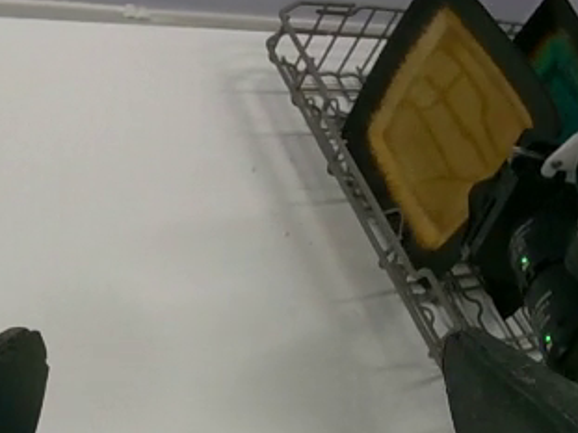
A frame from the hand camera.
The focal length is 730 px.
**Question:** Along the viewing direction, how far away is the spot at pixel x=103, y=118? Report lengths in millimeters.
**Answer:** 618 millimeters.

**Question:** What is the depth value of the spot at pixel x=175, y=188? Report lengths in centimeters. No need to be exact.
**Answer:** 60 centimeters.

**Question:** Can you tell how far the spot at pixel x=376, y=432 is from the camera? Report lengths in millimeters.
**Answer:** 525 millimeters.

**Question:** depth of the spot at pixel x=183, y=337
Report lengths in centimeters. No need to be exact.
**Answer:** 51 centimeters.

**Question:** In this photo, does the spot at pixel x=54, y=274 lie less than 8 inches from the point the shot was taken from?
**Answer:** No.

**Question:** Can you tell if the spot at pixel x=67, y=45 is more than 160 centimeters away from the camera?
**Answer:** No.

